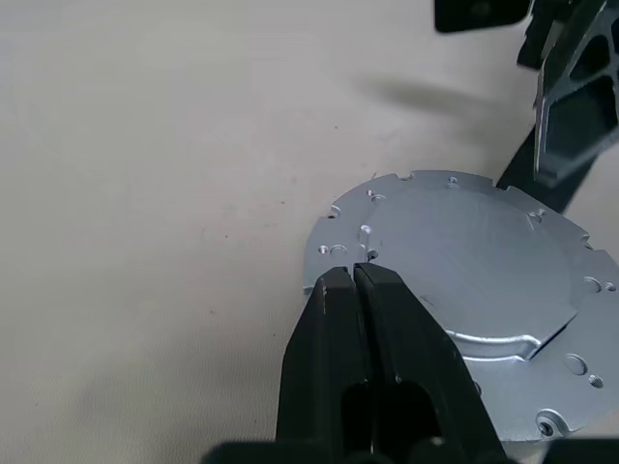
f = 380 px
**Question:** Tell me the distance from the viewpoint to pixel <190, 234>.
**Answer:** Approximately 150 mm.

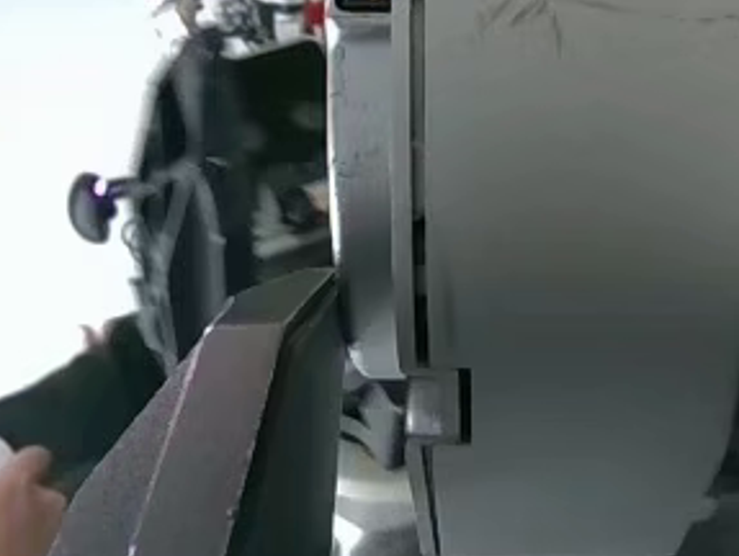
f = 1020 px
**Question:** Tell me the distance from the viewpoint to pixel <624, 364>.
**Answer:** Approximately 87 mm.

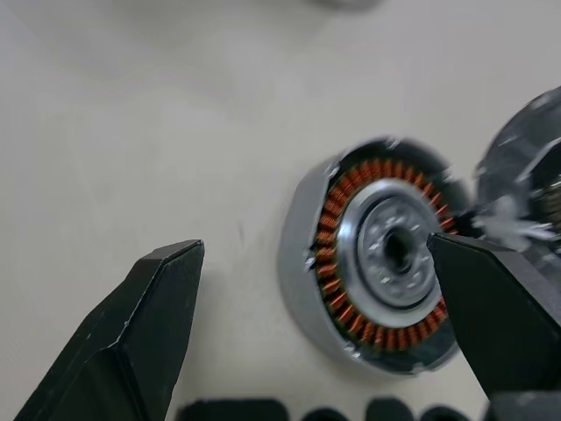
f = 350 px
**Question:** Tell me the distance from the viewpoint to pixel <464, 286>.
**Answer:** Approximately 84 mm.

